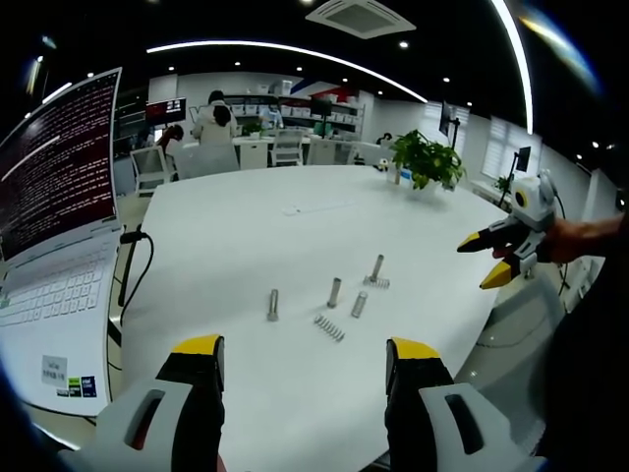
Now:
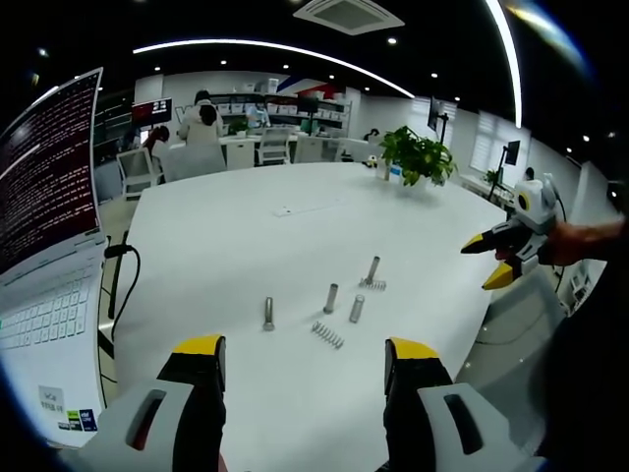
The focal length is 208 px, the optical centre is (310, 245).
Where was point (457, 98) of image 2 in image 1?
[469, 103]
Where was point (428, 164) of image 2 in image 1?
[438, 168]
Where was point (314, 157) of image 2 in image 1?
[326, 160]
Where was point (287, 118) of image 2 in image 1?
[300, 120]
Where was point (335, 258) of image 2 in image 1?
[341, 256]
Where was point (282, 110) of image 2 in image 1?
[296, 112]
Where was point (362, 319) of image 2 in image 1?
[364, 314]
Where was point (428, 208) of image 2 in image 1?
[436, 212]
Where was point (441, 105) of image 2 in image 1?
[454, 110]
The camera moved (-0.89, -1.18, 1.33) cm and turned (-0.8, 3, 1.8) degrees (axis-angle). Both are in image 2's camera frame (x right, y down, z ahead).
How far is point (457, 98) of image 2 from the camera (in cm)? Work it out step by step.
Match in image 1: (469, 103)
Lens distortion: too large to triangulate
Depth ≈ 351.0 cm
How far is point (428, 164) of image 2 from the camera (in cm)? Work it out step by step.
Match in image 1: (438, 168)
Lens distortion: too large to triangulate
Depth ≈ 76.4 cm
